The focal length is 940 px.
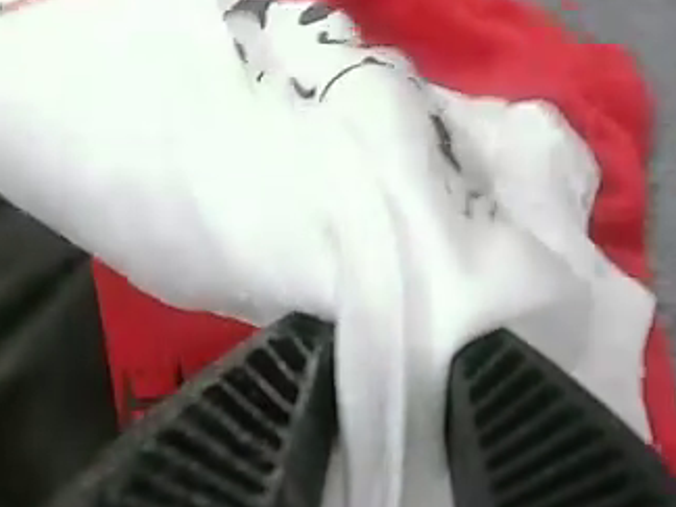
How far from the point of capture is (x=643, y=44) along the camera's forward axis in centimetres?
37.1

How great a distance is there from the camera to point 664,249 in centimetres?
34.9

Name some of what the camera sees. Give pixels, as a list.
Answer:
- white shirt (170, 167)

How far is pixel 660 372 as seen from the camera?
0.323 metres

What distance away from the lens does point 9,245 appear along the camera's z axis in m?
0.263
